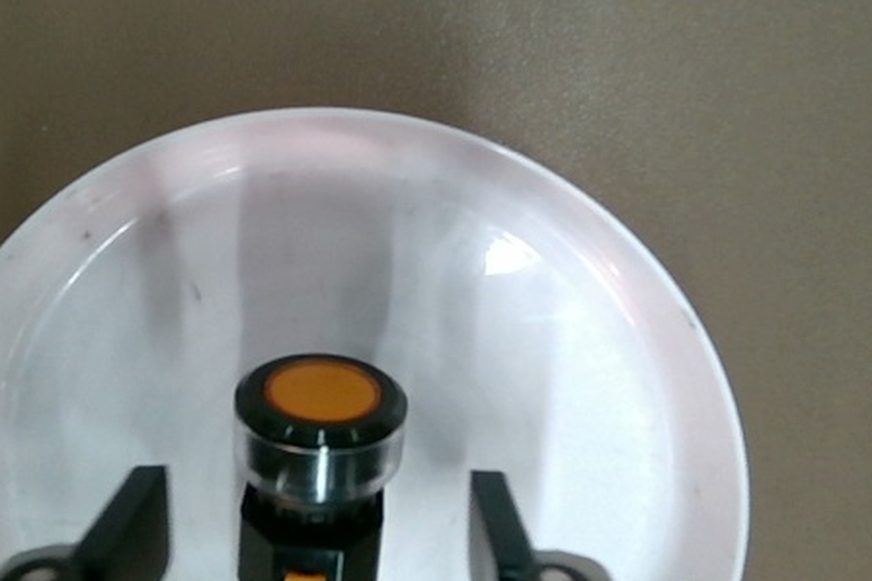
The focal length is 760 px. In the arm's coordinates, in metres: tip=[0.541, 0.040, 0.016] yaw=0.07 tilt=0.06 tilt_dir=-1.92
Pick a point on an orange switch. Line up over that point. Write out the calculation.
Orange switch: at (317, 503)
Where the gripper would land: (323, 508)
Offset right in the picture ≈ 0.001 m
Offset up in the picture ≈ 0.013 m
Picture right, in the arm's axes = (cos(yaw), sin(yaw)) = (cos(0.07), sin(0.07)) = (0.998, 0.070)
Picture up, in the arm's axes = (-sin(yaw), cos(yaw)) = (-0.070, 0.998)
Move = offset right × picture right + offset up × picture up = 0.001 × (0.998, 0.070) + 0.013 × (-0.070, 0.998) = (0.000, 0.013) m
Goal = tip + move = (0.541, 0.040) + (0.000, 0.013) = (0.541, 0.053) m
Distance to move = √(0.000² + 0.013²) = 0.013 m
Lined up already (within 0.02 m)? 0.013 < 0.02, so yes
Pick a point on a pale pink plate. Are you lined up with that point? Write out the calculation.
Pale pink plate: at (96, 328)
Where the gripper would land: (323, 508)
Offset right in the picture ≈ -0.053 m
Offset up in the picture ≈ 0.036 m
Picture right, in the arm's axes = (cos(yaw), sin(yaw)) = (cos(0.07), sin(0.07)) = (0.998, 0.070)
Picture up, in the arm's axes = (-sin(yaw), cos(yaw)) = (-0.070, 0.998)
Move = offset right × picture right + offset up × picture up = -0.053 × (0.998, 0.070) + 0.036 × (-0.070, 0.998) = (-0.055, 0.032) m
Goal = tip + move = (0.541, 0.040) + (-0.055, 0.032) = (0.486, 0.072) m
Distance to move = √((-0.055)² + 0.032²) = 0.064 m
Lined up (within 0.02 m)? 0.064 ≥ 0.02, so no
